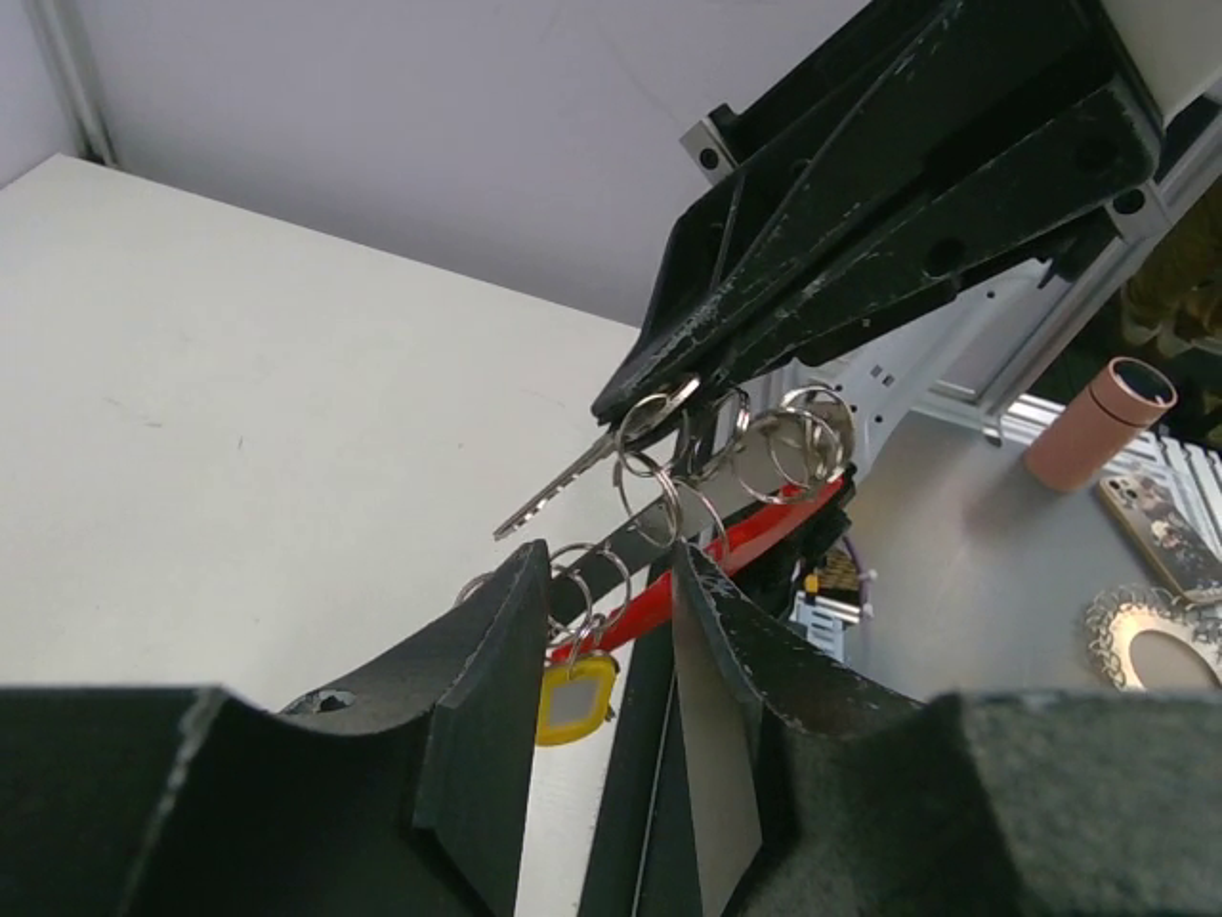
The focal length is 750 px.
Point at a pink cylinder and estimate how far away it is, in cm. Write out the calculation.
Location: (1131, 392)
Edges: (1074, 400), (1122, 448)
Apparent size = √((1122 - 1074)² + (448 - 400)²) = 68 px
True size ≈ 6.2 cm
Distance from the camera = focal length · true size / apparent size = 750 · 6.2 / 68 = 68.4 cm
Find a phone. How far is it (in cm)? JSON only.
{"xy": [1138, 501], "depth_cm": 76.4}
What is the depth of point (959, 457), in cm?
76.4
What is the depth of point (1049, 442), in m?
0.753
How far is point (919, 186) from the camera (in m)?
0.160
